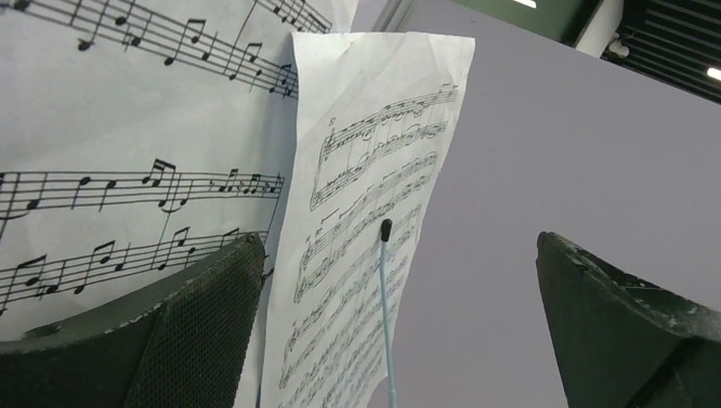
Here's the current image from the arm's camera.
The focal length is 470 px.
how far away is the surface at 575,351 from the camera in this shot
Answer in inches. approximately 4.5 in
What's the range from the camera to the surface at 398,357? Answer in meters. approximately 0.754 m
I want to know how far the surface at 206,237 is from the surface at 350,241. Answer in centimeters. approximately 10.2 cm
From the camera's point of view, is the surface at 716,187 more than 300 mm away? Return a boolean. true
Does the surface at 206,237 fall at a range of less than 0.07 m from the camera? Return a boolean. false
